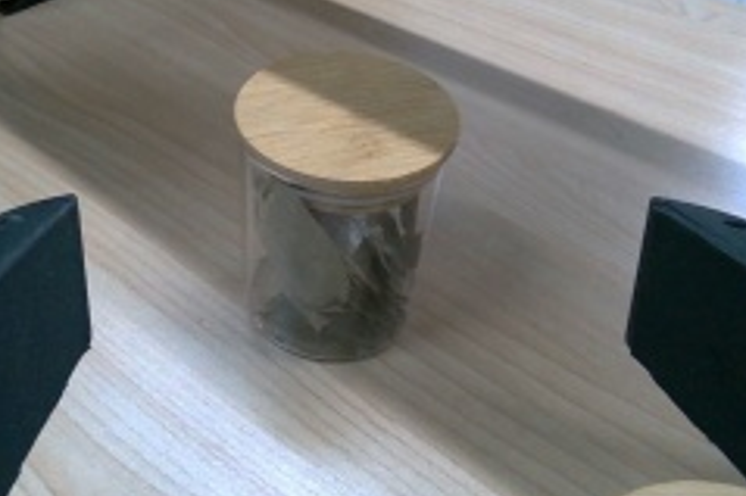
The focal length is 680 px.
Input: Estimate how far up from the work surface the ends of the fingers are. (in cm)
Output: The tips are 12 centimetres up.
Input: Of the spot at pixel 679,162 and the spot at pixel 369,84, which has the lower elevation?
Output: It's the spot at pixel 679,162.
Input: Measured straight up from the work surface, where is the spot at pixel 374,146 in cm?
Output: It's 9 centimetres up.
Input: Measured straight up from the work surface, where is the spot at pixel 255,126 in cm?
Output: It's 9 centimetres up.
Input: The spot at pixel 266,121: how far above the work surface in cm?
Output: It's 9 centimetres up.
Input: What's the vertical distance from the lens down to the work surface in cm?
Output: The camera is at 20 centimetres.
